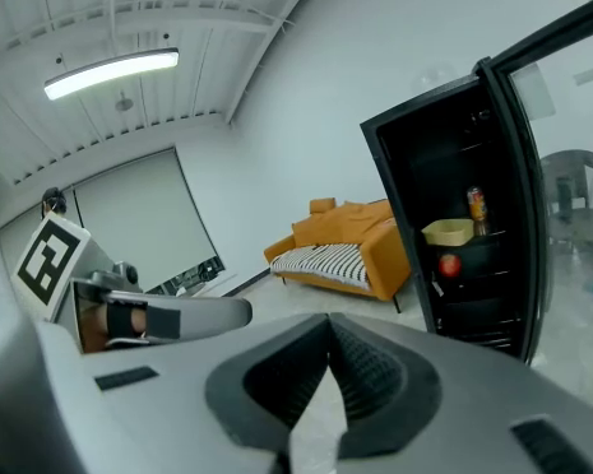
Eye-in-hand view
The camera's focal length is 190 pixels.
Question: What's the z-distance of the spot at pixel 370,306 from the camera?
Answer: Approx. 132.3 cm.

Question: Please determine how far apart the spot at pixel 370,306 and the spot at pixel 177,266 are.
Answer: Approx. 266.6 cm.

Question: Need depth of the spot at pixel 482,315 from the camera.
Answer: Approx. 55.6 cm.

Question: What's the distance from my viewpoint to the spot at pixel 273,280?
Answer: Approx. 278.0 cm.

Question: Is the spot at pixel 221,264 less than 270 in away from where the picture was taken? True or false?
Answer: True.

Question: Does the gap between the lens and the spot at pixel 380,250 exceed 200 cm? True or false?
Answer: False.

